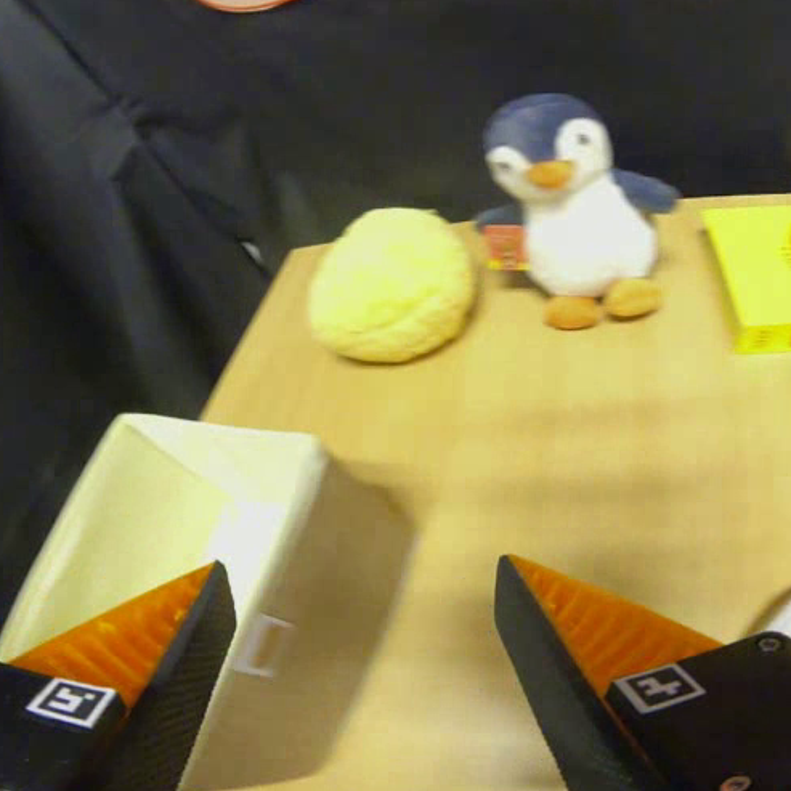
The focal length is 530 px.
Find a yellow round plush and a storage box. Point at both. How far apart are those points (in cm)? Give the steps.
Yellow round plush: at (390, 289), depth ≈ 43.7 cm
Storage box: at (198, 493), depth ≈ 43.3 cm
Offset in the image plane ≈ 26.1 cm
Depth offset = 43.7 − 43.3 = 0.4 cm
Total distance = √(offset in the image plane² + depth offset²) = √(26.1² + 0.4²) = 26.1 cm
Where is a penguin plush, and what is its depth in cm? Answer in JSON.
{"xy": [583, 204], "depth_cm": 37.8}
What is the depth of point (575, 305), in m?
0.428
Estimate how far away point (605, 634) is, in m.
0.091
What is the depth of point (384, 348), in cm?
47.0
